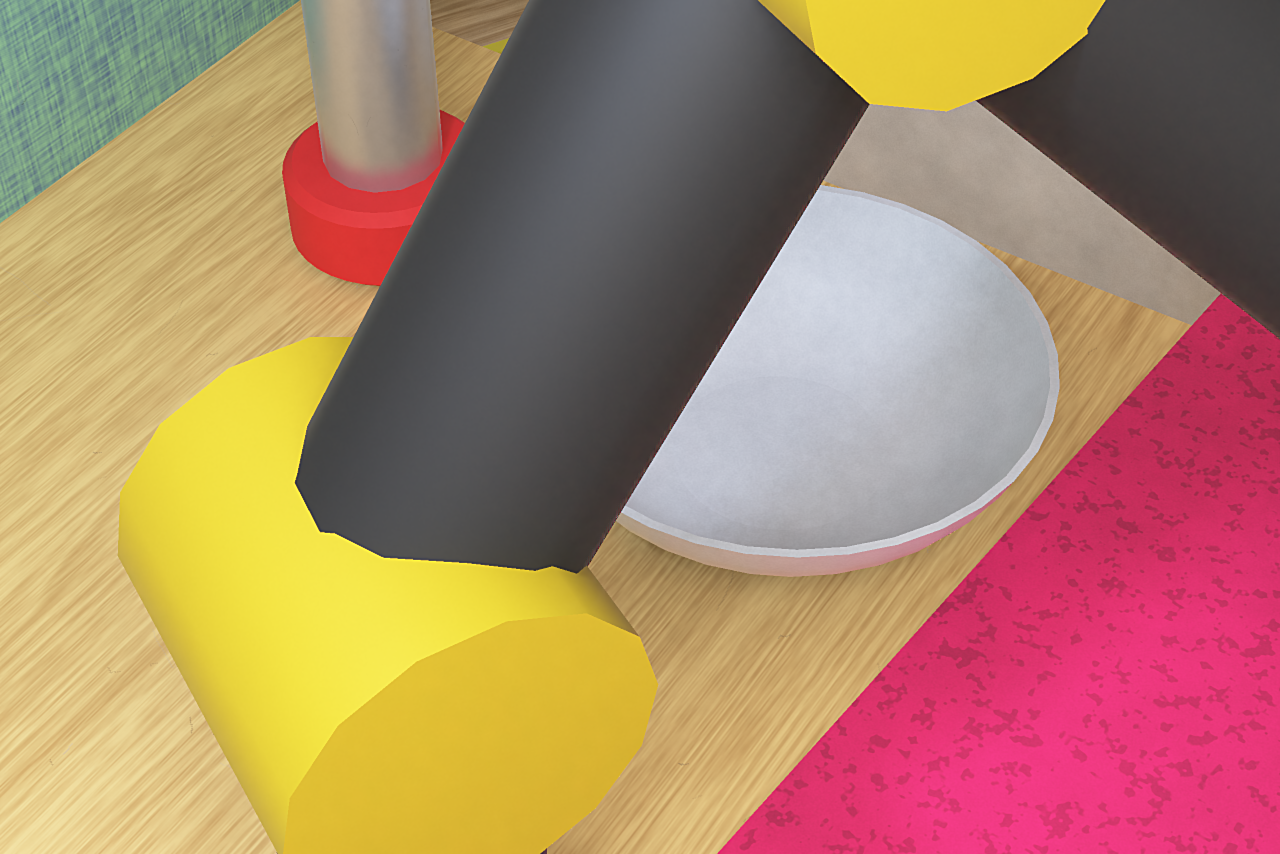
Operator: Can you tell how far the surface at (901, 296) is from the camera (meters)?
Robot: approximately 0.743 m
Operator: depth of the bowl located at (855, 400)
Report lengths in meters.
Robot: approximately 0.736 m
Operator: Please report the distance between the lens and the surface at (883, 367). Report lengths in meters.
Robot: approximately 0.741 m
